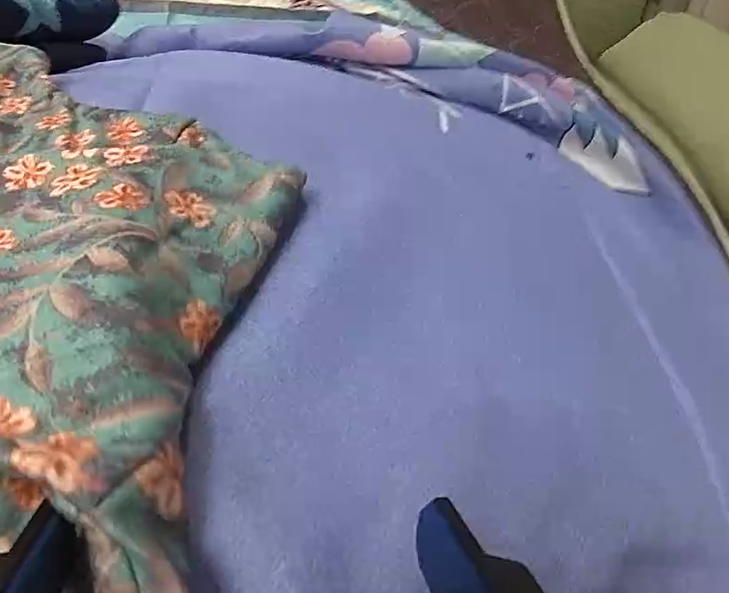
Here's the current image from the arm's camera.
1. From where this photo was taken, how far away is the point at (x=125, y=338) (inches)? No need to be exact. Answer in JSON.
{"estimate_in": 5}
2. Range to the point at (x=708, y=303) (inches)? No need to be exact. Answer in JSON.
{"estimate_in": 13}
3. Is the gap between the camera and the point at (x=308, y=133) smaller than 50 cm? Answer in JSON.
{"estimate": true}
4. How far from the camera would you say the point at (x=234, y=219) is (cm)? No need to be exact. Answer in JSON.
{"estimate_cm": 19}
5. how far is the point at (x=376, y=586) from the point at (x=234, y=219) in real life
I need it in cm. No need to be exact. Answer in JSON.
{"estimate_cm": 12}
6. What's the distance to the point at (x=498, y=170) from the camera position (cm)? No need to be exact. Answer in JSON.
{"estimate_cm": 30}
